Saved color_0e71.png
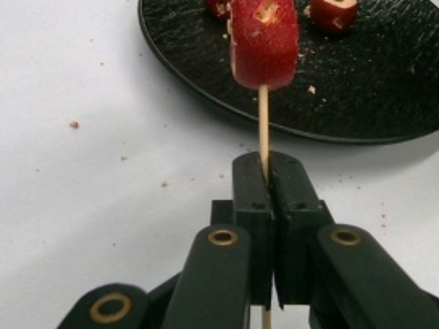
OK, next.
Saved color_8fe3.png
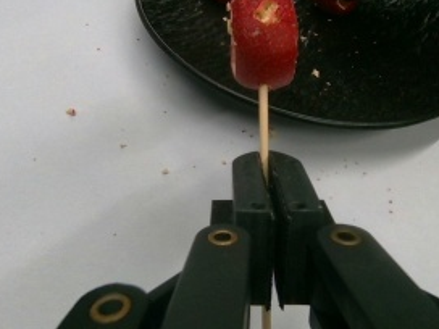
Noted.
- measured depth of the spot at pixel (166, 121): 17.2 centimetres.
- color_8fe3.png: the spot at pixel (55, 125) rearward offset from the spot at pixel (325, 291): 9.5 centimetres.
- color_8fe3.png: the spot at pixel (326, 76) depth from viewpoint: 18.7 centimetres.
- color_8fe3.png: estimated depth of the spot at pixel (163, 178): 15.4 centimetres.
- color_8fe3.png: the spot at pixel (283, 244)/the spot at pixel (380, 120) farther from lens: The spot at pixel (380, 120).
